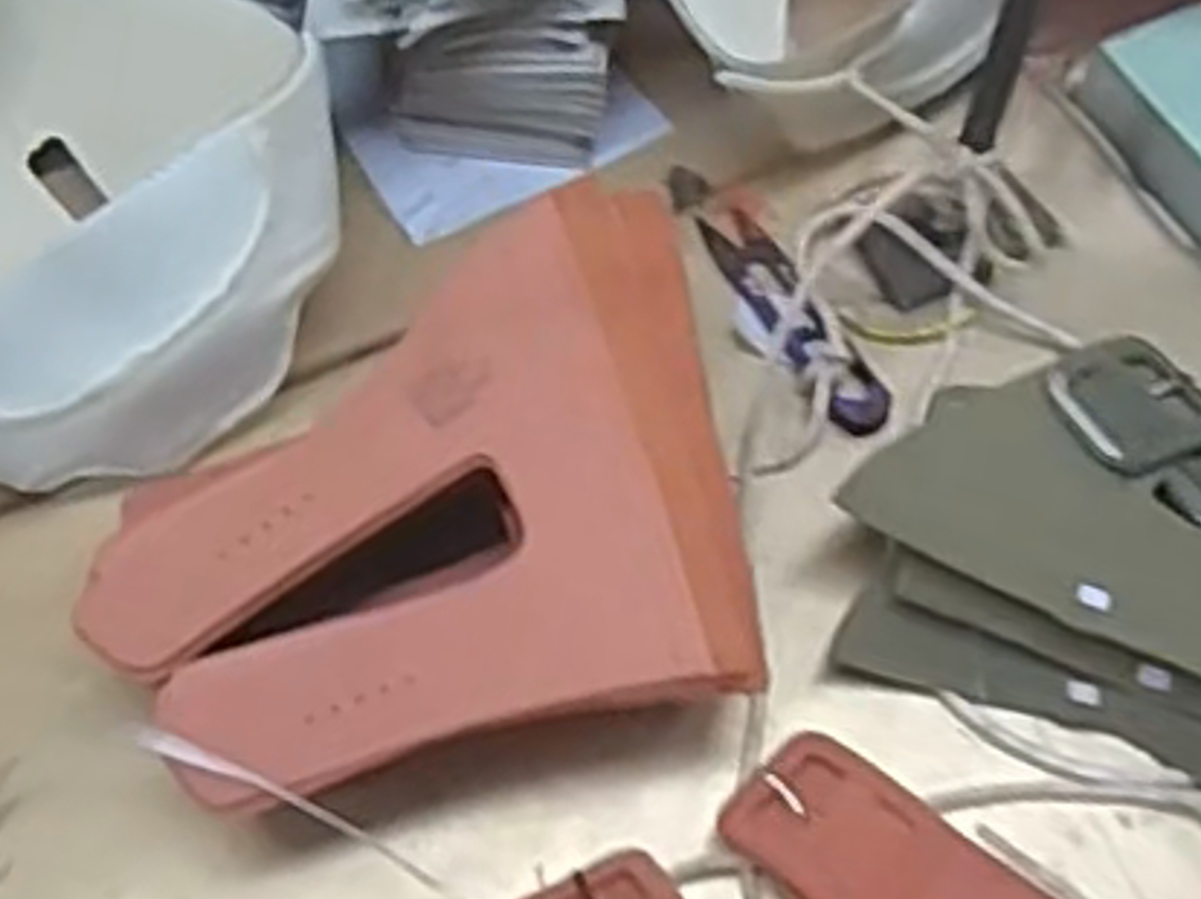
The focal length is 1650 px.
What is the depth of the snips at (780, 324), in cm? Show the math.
Opposite edges: (699, 213), (869, 437)
Real size ≈ 9.5 cm
Size in the image = √((869 − 699)² + (437 − 213)²) = 281 px
Distance from the camera = focal length × real size / size in the image = 1650 × 9.5 / 281 = 55.8 cm
